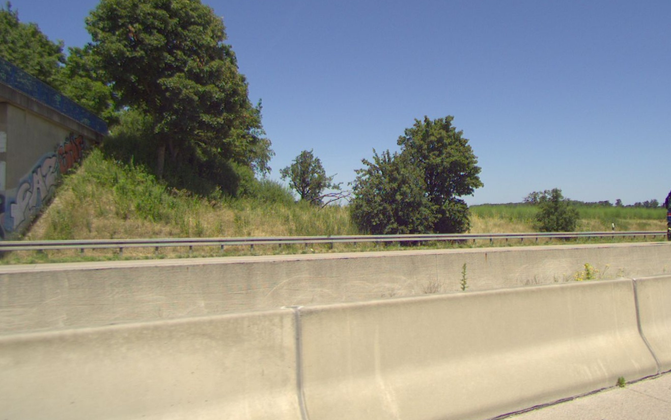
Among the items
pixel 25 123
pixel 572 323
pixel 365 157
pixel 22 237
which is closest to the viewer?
pixel 572 323

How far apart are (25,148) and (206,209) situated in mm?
8901

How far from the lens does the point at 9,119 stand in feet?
70.6

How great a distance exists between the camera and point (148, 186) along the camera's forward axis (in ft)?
88.2

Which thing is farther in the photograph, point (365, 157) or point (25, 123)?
point (365, 157)

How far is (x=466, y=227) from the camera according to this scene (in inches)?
1382

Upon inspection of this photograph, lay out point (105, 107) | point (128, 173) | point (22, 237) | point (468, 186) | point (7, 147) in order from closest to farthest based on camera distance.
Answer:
point (22, 237)
point (7, 147)
point (128, 173)
point (468, 186)
point (105, 107)

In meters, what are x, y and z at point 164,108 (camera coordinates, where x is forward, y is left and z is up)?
(28.83, 9.65, 5.52)

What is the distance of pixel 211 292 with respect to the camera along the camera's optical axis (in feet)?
16.7

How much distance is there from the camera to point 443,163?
33282 millimetres

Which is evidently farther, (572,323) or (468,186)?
(468,186)

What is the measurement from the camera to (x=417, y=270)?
6.27 metres

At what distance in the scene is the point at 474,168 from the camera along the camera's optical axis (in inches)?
1394

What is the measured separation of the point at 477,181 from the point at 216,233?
799 inches

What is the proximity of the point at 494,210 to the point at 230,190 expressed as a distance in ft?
84.2

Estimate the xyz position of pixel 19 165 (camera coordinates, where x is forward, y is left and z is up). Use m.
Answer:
(22.42, 13.63, 1.86)

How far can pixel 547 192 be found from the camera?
41639 millimetres

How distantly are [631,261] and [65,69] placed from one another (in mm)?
44049

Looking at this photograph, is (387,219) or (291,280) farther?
(387,219)

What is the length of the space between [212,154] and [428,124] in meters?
15.5

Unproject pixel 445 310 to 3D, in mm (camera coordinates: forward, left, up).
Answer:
(3603, -799, -695)

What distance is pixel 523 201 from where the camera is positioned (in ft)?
159

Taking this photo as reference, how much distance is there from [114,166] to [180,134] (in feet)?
16.2
